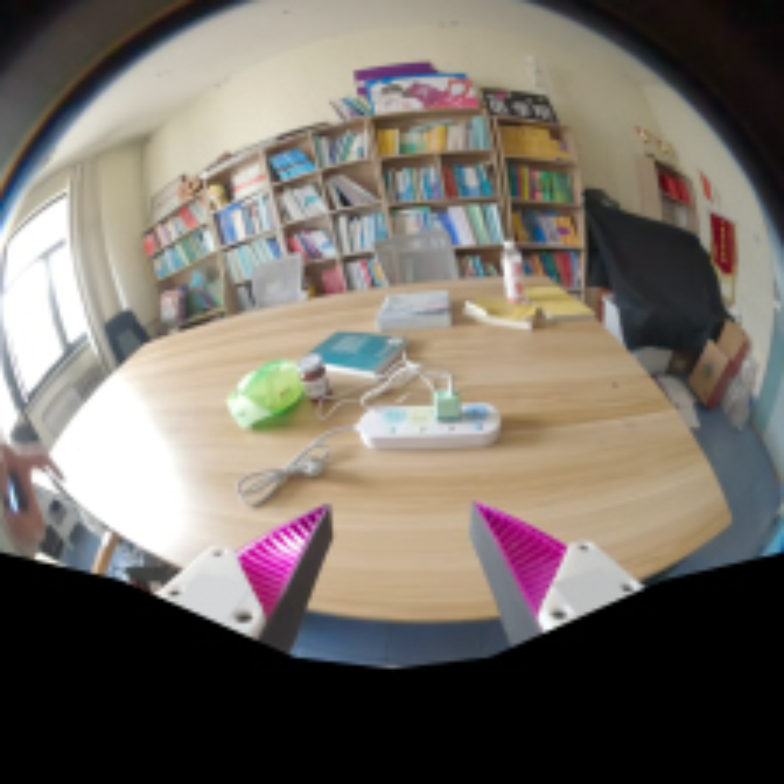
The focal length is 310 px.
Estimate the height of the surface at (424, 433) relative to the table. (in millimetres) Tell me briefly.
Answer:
It's 32 mm up.
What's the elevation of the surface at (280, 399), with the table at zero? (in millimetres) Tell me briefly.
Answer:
It's 37 mm up.
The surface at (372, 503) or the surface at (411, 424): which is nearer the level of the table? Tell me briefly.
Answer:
It's the surface at (372, 503).
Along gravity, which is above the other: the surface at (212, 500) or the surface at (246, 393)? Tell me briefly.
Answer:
The surface at (246, 393) is higher.
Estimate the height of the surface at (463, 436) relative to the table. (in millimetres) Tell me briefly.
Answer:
Its height is 25 mm.
